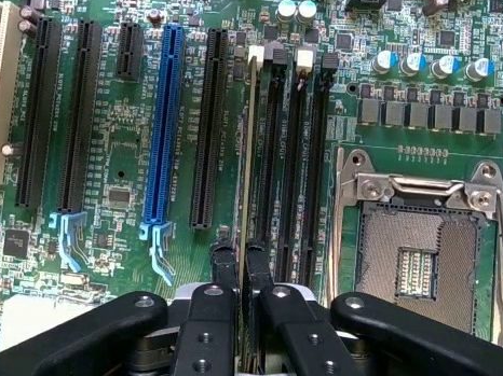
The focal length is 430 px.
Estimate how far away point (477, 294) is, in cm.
18.1
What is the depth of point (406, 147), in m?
0.189
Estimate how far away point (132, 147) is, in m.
0.200
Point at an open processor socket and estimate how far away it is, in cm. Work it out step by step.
Position in the image: (420, 254)
Edges: (360, 261), (475, 272)
Span in the image = √((475 - 360)² + (272 - 261)²) = 116 px
Physical span ≈ 4.9 cm
Distance = focal length · physical span / span in the image = 430 · 4.9 / 116 = 18.2 cm
